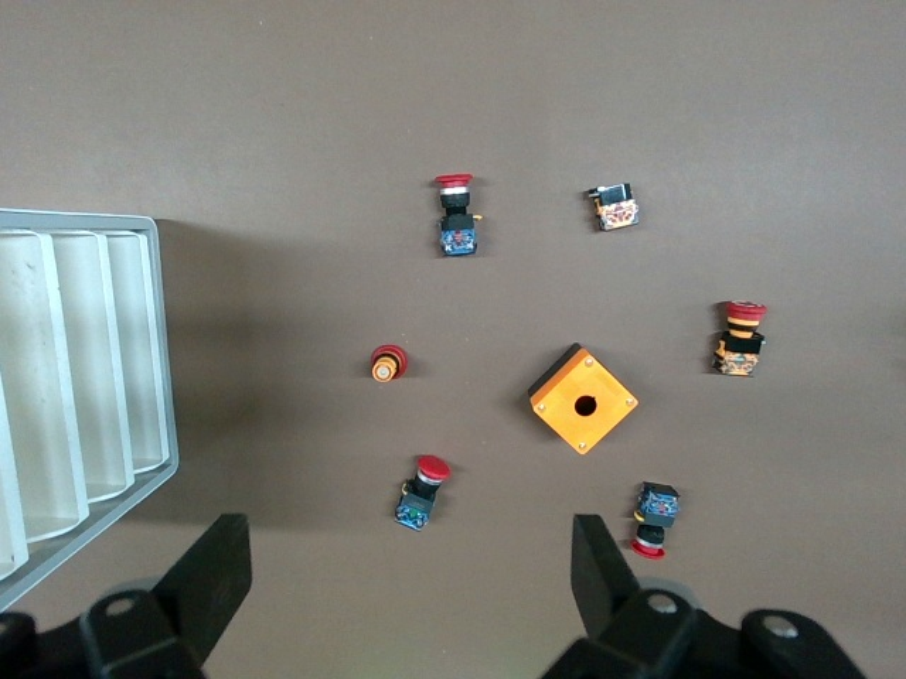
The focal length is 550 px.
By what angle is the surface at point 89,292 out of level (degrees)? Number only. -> 45
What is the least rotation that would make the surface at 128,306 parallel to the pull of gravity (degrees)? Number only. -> 11
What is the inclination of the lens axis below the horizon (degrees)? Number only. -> 79
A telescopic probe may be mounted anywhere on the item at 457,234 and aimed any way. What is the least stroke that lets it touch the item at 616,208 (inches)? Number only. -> 4.4
